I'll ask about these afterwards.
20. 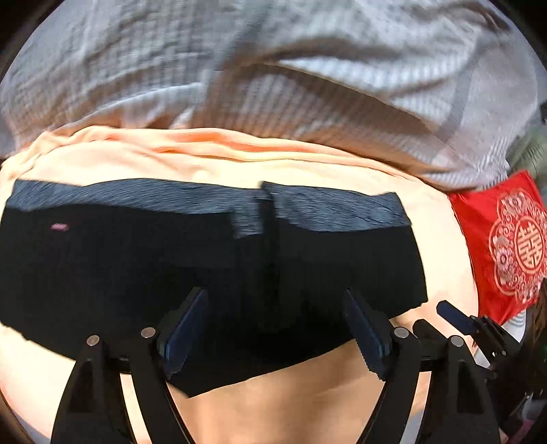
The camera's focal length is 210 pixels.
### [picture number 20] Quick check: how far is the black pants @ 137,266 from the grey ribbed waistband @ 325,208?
approximately 21.4 centimetres

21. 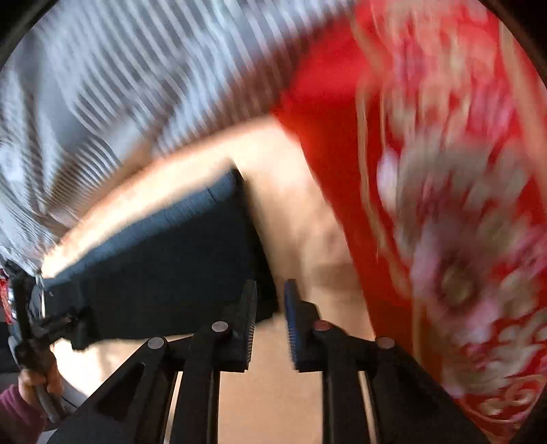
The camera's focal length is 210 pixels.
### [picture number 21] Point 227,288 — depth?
approximately 20.9 centimetres

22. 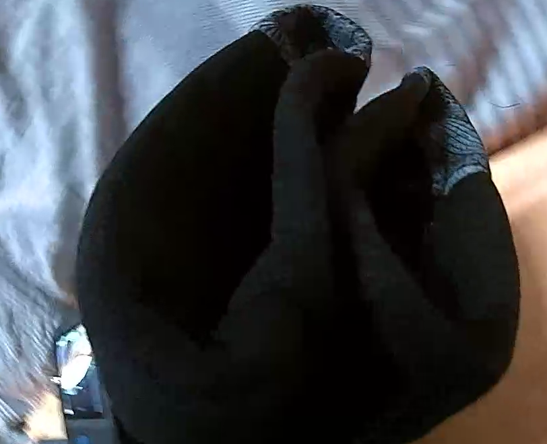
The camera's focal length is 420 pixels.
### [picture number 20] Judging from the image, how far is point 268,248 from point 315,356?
approximately 12.7 centimetres

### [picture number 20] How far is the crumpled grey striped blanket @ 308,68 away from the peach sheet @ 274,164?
approximately 13.6 centimetres

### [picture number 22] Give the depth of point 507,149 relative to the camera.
approximately 24.9 centimetres

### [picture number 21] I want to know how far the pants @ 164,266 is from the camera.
approximately 24.0 centimetres

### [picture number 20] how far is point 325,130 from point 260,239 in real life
approximately 17.1 centimetres

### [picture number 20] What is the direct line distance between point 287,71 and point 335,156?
approximately 15.5 centimetres

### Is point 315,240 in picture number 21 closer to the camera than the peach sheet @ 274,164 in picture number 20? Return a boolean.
true

